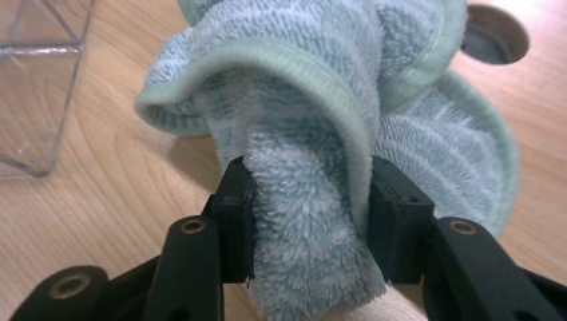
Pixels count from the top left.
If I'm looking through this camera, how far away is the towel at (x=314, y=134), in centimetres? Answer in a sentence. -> Along the camera's viewing axis, the towel at (x=314, y=134) is 8.4 cm out.
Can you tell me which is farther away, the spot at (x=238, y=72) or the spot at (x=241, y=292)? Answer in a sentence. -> Looking at the spot at (x=238, y=72) and the spot at (x=241, y=292), the one further back is the spot at (x=241, y=292).
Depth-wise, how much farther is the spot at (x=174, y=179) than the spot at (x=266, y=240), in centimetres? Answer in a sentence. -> The spot at (x=174, y=179) is farther from the camera than the spot at (x=266, y=240) by 5.3 cm.
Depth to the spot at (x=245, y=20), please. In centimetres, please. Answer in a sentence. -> In camera coordinates, the spot at (x=245, y=20) has a depth of 7.8 cm.
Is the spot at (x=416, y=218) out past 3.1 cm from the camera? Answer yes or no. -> Yes
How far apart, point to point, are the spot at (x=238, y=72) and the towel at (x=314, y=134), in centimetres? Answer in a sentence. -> The direct distance between the spot at (x=238, y=72) and the towel at (x=314, y=134) works out to 2.8 cm.
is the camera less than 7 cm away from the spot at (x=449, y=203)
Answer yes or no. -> No
